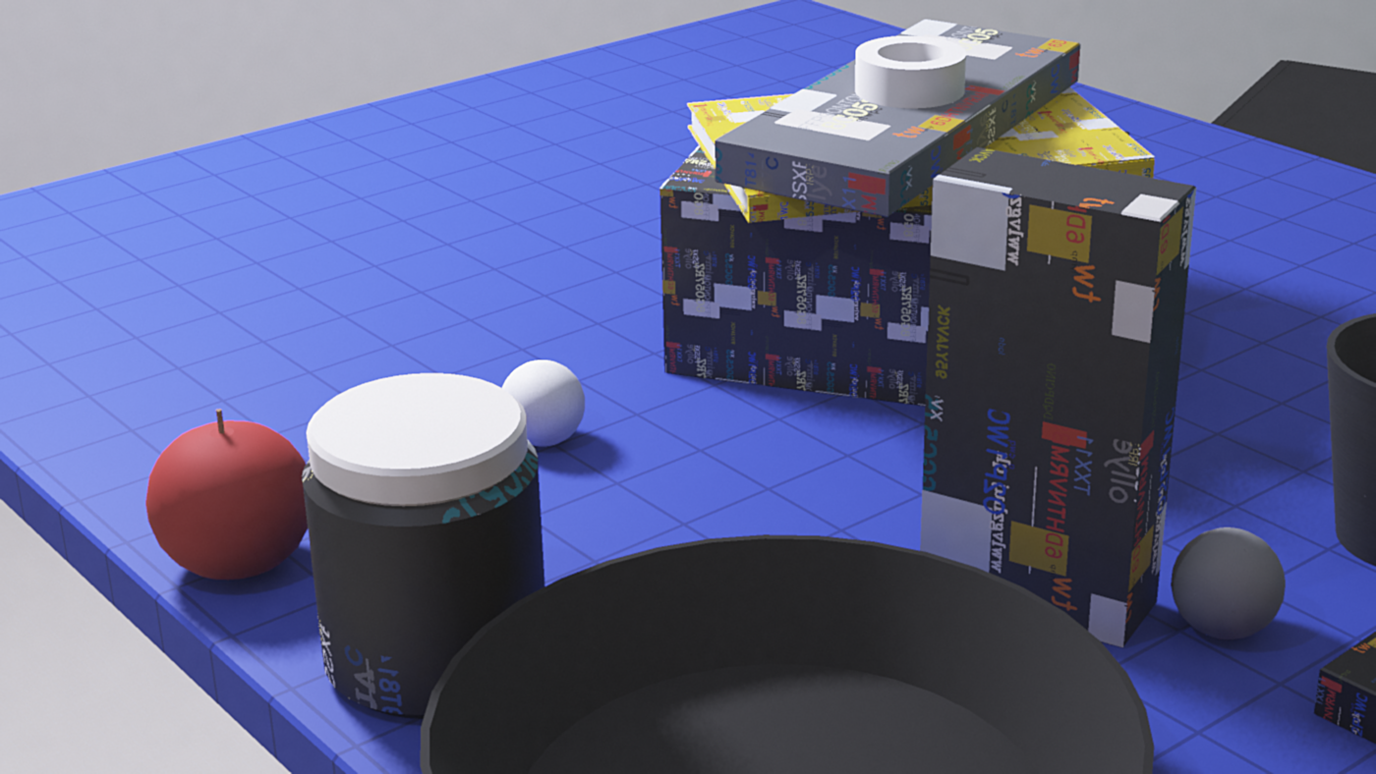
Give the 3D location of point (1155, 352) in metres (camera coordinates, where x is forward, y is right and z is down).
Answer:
(0.757, 0.169, -0.013)

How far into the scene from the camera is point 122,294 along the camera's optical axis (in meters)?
1.130

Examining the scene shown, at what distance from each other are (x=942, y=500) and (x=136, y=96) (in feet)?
9.176

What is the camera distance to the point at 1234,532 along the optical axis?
0.800m

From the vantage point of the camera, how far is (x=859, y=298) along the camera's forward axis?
97.9 centimetres

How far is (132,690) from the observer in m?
2.461

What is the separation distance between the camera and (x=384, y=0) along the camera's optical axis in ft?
11.218

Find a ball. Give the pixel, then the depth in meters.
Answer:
[547, 401], 0.941 meters

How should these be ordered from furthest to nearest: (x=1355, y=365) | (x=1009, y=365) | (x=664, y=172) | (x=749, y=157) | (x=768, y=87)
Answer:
(x=768, y=87) > (x=664, y=172) > (x=749, y=157) > (x=1355, y=365) > (x=1009, y=365)

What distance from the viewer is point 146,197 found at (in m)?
1.259

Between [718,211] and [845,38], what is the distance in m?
0.575

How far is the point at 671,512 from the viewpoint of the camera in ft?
2.977

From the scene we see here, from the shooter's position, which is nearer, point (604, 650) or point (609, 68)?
point (604, 650)

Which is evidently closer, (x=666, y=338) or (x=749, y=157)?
(x=749, y=157)

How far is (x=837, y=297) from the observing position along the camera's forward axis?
0.982m

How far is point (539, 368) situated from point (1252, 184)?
514 mm

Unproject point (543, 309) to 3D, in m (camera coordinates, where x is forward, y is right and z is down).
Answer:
(1.102, -0.076, -0.041)

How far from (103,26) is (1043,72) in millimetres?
2582
